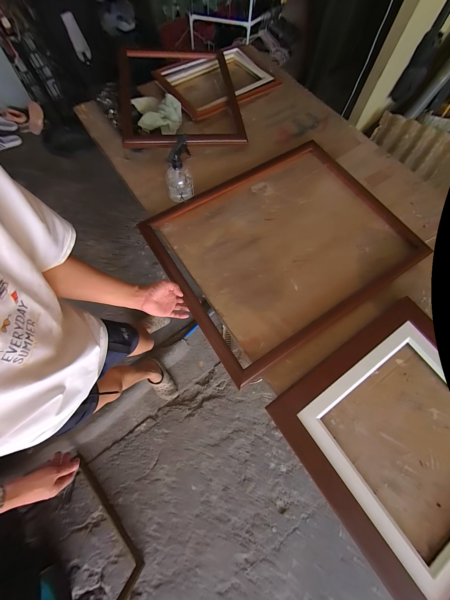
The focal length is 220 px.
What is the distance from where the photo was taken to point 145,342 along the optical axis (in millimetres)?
837

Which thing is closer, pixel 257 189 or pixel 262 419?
pixel 257 189

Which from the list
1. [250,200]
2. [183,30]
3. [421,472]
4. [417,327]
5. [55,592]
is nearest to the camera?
[421,472]

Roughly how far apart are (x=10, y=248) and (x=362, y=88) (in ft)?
5.266

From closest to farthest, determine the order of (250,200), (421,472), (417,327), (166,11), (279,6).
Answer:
1. (421,472)
2. (417,327)
3. (250,200)
4. (166,11)
5. (279,6)

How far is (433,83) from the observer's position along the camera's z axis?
1080 mm

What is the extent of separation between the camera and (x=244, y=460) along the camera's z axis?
115.2 cm

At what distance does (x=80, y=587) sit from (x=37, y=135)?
3082 millimetres

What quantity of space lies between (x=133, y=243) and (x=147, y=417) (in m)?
1.126

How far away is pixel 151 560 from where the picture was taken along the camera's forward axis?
39.80 inches

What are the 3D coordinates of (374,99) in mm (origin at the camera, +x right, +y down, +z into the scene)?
(786, -1055, 1156)

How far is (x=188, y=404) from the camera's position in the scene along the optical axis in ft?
4.063

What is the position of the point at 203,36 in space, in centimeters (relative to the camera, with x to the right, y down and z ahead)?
(-16.3, -203.2, 169.1)

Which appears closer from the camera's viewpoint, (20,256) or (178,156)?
(20,256)

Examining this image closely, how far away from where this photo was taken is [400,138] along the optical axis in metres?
1.169

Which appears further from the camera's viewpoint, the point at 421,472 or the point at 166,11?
the point at 166,11

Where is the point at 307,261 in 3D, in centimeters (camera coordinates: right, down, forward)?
(25.4, -11.7, 67.4)

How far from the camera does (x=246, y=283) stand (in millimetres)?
645

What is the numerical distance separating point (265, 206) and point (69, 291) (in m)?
0.623

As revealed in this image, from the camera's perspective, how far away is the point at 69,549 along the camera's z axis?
1.016m

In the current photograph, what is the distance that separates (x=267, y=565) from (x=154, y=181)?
172.2 cm

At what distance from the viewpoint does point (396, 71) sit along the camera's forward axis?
1063mm

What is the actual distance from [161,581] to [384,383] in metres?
1.332
